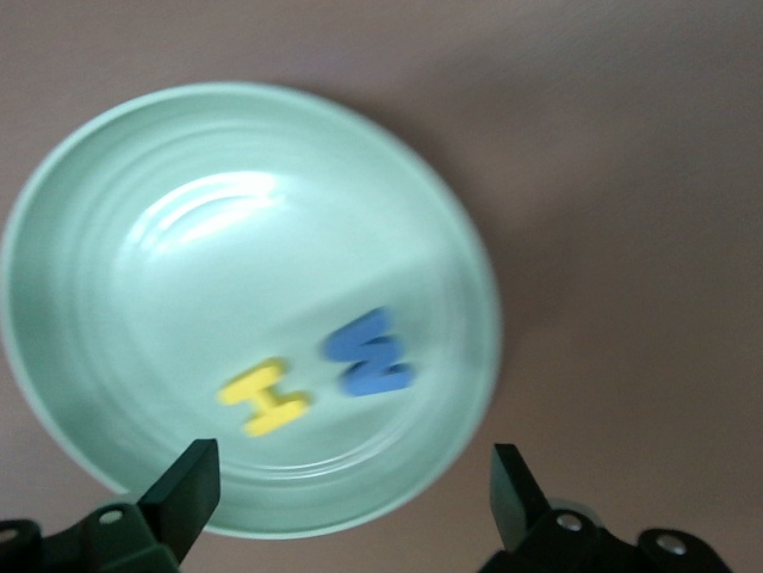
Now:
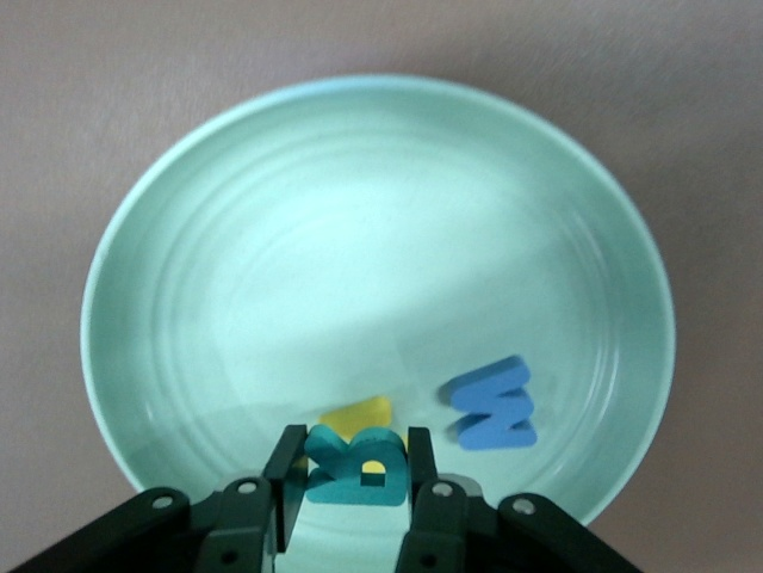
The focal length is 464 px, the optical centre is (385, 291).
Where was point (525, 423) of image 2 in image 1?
[399, 365]
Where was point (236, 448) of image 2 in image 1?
[163, 417]
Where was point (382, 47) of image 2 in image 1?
[208, 65]
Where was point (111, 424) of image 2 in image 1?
[46, 403]
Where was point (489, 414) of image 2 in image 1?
[365, 361]
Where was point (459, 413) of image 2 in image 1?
[341, 364]
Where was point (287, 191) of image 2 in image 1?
[157, 193]
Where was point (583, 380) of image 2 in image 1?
[441, 321]
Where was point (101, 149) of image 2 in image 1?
[8, 181]
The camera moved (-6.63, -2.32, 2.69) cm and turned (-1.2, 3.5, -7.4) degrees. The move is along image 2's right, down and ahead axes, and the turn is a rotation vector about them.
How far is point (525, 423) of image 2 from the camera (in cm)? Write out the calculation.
Same point in image 1: (399, 365)
Lens distortion: small
Without the rotation = (399, 365) rotated by (1.2, -3.5, 7.4) degrees = (362, 354)
Parallax in x = 362 - 525 = -163 px
Pixels from centre = 362 - 385 = -23 px
Depth = (focal length · move right - pixels from centre · move ahead) / parallax = (464 · (-6.63) - (-23) · 2.69) / (-163) = (-3076.32 - (-61.87)) / (-163) = -3014.45 / (-163) = 18.5 cm
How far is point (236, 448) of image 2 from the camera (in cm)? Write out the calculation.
Same point in image 1: (163, 417)
Lens distortion: small
Without the rotation = (163, 417) rotated by (1.2, -3.5, 7.4) degrees = (114, 378)
Parallax in x = 114 - 236 = -122 px
Pixels from centre = 114 - 385 = -271 px
Depth = (focal length · move right - pixels from centre · move ahead) / parallax = (464 · (-6.63) - (-271) · 2.69) / (-122) = (-3076.32 - (-728.99)) / (-122) = -2347.33 / (-122) = 19.2 cm
